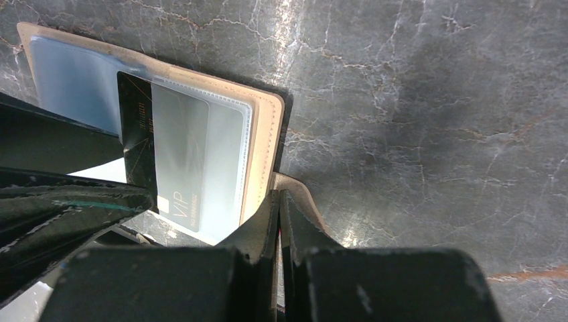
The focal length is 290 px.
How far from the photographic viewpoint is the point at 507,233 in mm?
121

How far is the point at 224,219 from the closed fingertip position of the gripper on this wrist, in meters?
0.038

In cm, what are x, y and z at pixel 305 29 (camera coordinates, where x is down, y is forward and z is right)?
(-5.3, 11.5, 0.9)

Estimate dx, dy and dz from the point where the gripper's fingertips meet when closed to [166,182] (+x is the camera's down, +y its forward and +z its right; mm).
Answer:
(-6, 16, -65)

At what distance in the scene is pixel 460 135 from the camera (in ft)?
0.366

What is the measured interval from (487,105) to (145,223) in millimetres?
213

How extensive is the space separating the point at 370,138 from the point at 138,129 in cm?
12.0

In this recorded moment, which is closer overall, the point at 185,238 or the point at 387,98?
the point at 387,98

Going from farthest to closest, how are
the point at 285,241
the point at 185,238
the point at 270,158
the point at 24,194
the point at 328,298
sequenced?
the point at 185,238 > the point at 270,158 > the point at 24,194 > the point at 285,241 > the point at 328,298

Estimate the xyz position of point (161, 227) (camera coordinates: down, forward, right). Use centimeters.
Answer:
(4.6, 20.4, -8.6)

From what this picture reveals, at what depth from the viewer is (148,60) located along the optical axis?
0.470 ft

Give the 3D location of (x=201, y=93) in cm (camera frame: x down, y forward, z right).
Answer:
(-3.2, 13.4, -3.8)

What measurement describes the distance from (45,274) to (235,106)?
10.9 centimetres

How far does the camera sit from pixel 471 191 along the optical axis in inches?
4.68

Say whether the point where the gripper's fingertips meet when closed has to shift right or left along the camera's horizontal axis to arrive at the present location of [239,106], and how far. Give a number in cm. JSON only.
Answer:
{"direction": "left", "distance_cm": 1.8}

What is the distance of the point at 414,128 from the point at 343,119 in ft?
0.094

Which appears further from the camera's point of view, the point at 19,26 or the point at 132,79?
the point at 19,26

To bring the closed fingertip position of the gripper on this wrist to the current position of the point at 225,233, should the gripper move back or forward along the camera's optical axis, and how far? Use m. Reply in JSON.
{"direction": "forward", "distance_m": 0.019}

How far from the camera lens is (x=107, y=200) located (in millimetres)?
130

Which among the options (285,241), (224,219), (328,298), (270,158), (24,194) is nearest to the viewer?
(328,298)

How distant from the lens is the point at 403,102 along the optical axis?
0.374ft

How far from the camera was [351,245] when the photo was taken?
0.500ft

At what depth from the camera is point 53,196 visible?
0.111m

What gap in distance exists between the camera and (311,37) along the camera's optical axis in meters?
0.116

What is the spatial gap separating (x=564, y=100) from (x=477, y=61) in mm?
30

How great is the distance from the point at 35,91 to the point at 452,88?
9.58 inches

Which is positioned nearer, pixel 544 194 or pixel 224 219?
pixel 544 194
